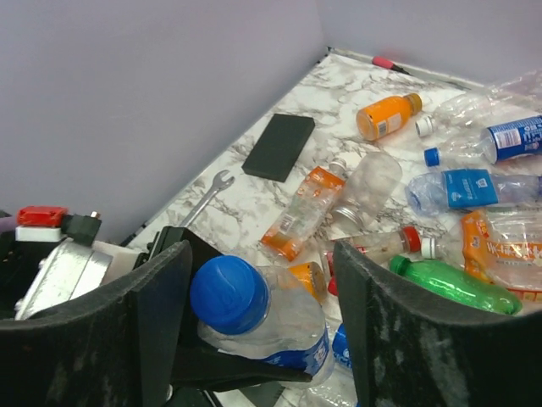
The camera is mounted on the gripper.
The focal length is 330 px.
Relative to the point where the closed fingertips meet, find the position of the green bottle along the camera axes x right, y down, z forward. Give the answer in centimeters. 23.0, 7.7, 27.2
